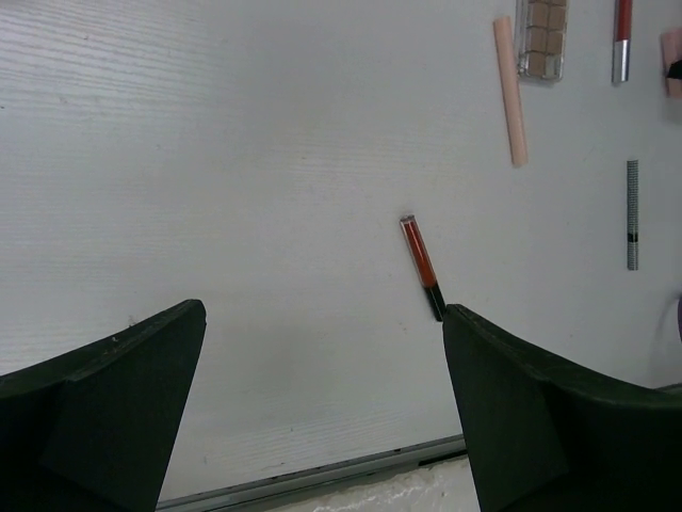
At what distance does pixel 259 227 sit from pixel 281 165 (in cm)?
4.9

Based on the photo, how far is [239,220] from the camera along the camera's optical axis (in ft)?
1.003

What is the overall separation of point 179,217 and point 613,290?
0.481m

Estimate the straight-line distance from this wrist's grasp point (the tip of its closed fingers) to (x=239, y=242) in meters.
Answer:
0.175

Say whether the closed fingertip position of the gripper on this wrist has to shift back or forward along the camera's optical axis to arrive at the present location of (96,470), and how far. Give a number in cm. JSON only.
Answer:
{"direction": "back", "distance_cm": 6.5}

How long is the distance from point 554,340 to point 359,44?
0.368 metres

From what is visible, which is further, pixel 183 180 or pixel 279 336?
pixel 279 336

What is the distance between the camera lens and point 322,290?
34.1 centimetres

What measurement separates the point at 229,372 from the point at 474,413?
9.63 inches

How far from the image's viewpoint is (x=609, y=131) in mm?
440

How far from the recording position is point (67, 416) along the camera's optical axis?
0.076 metres

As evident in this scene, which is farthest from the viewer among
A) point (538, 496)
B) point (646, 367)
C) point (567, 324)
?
point (646, 367)

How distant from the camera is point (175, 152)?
0.282m

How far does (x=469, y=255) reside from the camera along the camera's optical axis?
0.394 m

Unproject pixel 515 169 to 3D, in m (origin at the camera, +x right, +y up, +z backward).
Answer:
(0.171, 0.090, -0.398)

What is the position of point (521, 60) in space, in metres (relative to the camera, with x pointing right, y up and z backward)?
(0.167, 0.182, -0.372)

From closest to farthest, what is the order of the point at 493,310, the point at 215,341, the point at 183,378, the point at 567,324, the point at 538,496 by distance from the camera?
the point at 538,496, the point at 183,378, the point at 215,341, the point at 493,310, the point at 567,324

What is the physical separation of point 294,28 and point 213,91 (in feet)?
0.249

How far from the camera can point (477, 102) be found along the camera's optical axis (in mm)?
369

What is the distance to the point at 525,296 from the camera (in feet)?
1.416

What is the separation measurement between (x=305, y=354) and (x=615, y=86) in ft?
1.379

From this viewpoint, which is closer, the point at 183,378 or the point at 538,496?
the point at 538,496

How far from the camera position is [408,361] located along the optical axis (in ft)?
1.269

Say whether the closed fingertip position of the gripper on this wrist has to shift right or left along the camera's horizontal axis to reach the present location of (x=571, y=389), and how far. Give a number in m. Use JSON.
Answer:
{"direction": "right", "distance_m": 0.047}

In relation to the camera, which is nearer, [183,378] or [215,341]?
[183,378]

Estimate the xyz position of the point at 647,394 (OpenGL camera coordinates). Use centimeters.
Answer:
(5.3, -2.3, -7.1)

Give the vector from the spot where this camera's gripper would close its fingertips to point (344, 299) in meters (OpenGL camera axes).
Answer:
(0.012, -0.014, -0.201)
